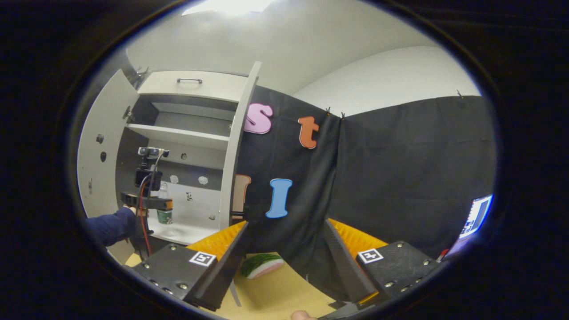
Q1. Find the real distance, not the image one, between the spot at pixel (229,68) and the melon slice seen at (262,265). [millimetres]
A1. 2354

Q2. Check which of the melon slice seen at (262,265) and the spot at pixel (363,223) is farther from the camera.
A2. spot at pixel (363,223)

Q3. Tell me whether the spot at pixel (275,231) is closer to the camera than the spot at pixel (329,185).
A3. Yep

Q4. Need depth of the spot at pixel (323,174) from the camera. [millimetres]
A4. 1033

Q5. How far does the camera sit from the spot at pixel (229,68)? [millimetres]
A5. 1447

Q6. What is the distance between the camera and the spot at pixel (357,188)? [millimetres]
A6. 879

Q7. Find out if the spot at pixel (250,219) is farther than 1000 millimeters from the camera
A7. Nope

